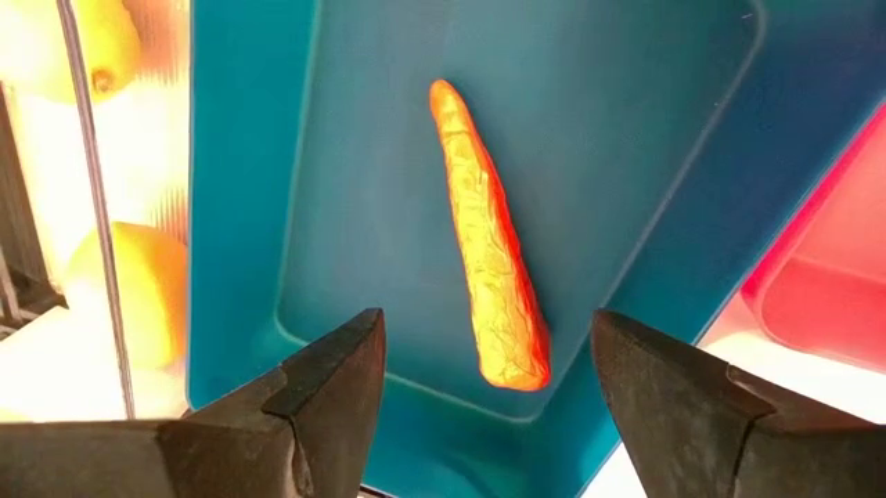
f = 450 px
How far forward, along the gripper's axis, is the carrot at (505,316) from the tips of the jaws?
[A] 123 mm [B] 84 mm
-> B
Relative to the hand, does the carrot at (505,316) fall on the left or right?
[A] left [B] right
-> B
Ignoring left-right and up-down, how far ahead of the fingers along the gripper's axis is the teal bin at (672,111)?
[A] 95 mm [B] 56 mm
-> A
